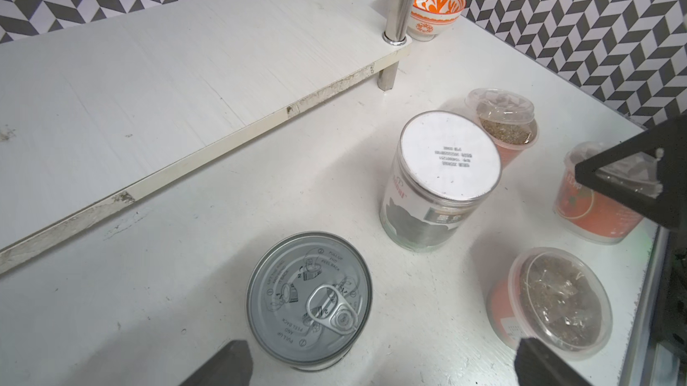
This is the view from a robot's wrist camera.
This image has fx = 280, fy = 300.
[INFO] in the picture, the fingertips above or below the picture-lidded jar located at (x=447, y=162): Below.
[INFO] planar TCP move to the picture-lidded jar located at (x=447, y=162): 0.061 m to the right; 0.007 m up.
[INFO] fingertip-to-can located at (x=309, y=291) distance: 0.081 m.
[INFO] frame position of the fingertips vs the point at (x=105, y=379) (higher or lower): Higher.
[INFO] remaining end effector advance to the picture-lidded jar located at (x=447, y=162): 0.135 m.
